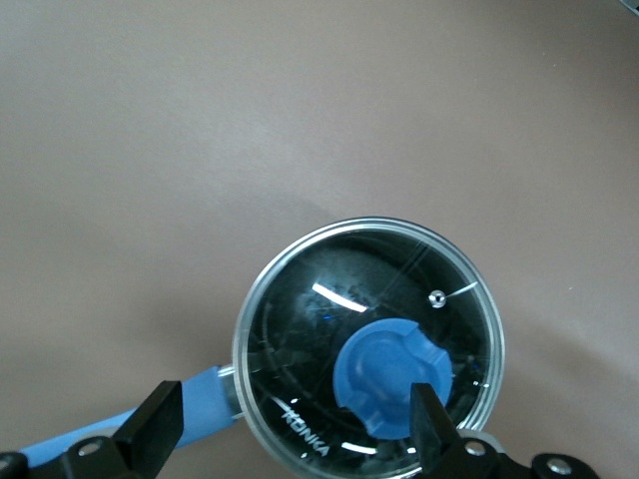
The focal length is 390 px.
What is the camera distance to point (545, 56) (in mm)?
341

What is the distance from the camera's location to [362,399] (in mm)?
191

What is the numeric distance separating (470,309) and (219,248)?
0.641ft

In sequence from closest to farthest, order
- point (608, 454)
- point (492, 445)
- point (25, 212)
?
1. point (492, 445)
2. point (25, 212)
3. point (608, 454)

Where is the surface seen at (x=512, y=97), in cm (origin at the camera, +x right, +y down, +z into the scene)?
(16.7, -12.9, 33.8)

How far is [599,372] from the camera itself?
0.343m

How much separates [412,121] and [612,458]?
1.142ft

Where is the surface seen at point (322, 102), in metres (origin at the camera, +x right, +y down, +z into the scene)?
(0.000, -0.119, 0.324)

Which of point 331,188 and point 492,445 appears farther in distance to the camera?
point 331,188

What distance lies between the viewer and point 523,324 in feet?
1.107

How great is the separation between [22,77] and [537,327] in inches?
18.67

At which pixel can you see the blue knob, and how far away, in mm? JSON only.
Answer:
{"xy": [392, 390], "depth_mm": 191}

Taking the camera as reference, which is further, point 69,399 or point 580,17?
point 580,17

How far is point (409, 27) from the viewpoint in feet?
1.085

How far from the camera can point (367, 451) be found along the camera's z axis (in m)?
0.248

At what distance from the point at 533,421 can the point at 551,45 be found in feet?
1.096

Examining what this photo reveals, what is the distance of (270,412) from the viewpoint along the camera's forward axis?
0.829 feet

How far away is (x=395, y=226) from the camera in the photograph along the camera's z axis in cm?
23.4
